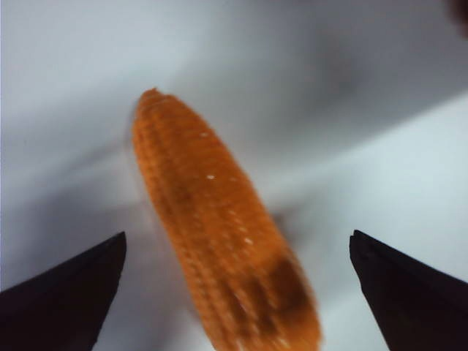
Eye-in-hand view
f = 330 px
Input: Relative to the gripper, how far over to the left or right is the corn at <219, 235>? [metres] Return JSON. Count right as positive.
Output: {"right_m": -0.007}
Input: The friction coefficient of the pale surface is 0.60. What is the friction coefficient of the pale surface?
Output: The friction coefficient of the pale surface is 0.60.
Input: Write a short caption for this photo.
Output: A bumpy orange object on a pale, shiny surface, seen from a gripper.
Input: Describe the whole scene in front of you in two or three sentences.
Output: A long orange object with a bumpy, ribbed texture lies at a slant on a pale grey, slightly reflective surface. The dark tips of your gripper show at the lower left and lower right, and part of something dark and reddish is at the upper right. The picture is rather blurry, and a broad shadow crosses the surface.
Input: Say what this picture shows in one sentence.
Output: A long, bumpy orange object, which looks like a cob of corn, lies on a pale, shiny surface between two dark gripper fingers.
